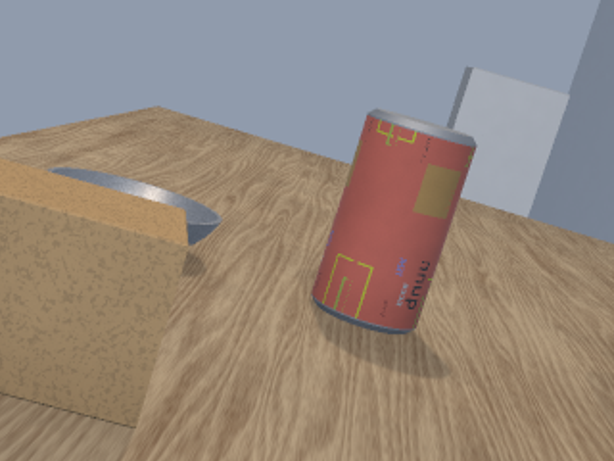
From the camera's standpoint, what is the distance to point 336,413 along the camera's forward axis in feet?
1.587

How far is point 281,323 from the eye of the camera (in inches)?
23.84

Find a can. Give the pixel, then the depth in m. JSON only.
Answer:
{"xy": [392, 221], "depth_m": 0.641}

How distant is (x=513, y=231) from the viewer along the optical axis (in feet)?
4.586

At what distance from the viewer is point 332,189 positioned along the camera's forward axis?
4.174 ft

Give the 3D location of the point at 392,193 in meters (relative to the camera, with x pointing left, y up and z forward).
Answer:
(-0.048, 0.021, 0.639)

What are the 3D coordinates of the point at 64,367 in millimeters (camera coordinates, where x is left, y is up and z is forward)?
(85, -48, 386)

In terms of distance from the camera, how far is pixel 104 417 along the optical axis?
0.392 metres

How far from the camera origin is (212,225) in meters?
0.665

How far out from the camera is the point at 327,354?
22.57 inches

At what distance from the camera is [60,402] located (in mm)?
389
